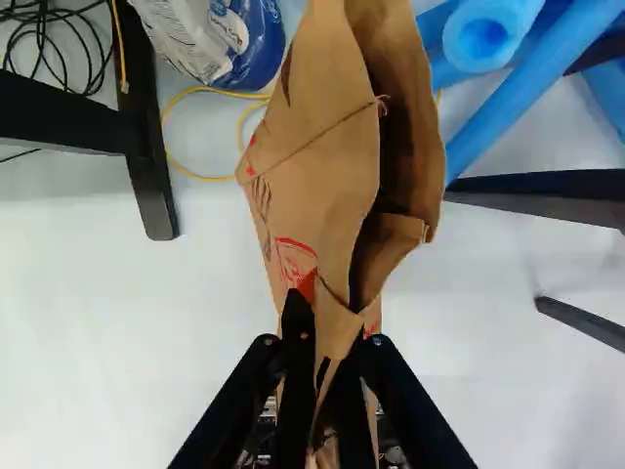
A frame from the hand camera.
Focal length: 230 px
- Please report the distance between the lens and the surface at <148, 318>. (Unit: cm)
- I'd say 63.8 cm.
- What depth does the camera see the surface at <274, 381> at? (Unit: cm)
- 12.3 cm or so.
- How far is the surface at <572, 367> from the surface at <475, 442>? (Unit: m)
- Close to 0.372 m.
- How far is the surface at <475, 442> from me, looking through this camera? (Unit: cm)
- Approximately 72.2 cm.
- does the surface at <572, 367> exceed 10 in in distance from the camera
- yes
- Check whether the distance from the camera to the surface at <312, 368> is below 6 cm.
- no
